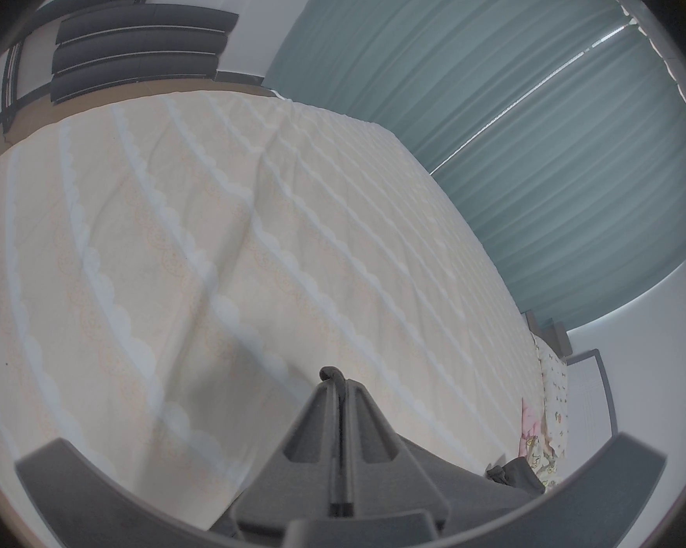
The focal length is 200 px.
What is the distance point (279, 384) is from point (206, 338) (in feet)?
0.214

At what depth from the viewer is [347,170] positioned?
37.8cm

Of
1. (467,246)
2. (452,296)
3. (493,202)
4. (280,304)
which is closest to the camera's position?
(280,304)

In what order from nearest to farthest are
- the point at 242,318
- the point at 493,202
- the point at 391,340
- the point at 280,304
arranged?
the point at 242,318, the point at 280,304, the point at 391,340, the point at 493,202

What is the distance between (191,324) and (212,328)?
0.052 ft

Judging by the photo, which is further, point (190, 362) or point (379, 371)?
point (379, 371)

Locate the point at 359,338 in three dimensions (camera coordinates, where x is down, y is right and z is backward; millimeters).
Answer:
(68, 18, -206)

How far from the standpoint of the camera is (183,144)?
18.1 centimetres

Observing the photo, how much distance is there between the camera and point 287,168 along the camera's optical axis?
0.886 feet

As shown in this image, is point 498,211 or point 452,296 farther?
point 498,211

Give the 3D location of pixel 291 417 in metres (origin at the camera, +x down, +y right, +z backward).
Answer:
(0.111, -0.039, -0.133)

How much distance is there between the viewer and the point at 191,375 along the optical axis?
0.351 ft

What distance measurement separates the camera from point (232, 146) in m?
0.228

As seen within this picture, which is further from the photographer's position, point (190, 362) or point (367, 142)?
point (367, 142)

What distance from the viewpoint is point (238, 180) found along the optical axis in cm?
20.4

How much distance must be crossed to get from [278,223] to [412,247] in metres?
0.261

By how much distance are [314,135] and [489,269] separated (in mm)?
880

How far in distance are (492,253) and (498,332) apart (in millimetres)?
1013

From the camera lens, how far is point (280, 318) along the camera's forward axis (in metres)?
0.166

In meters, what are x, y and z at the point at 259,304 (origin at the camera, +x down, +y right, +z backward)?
(0.026, -0.070, -0.161)

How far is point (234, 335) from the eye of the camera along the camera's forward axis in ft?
0.452

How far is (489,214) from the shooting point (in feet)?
3.797

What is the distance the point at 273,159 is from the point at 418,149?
130.7 cm
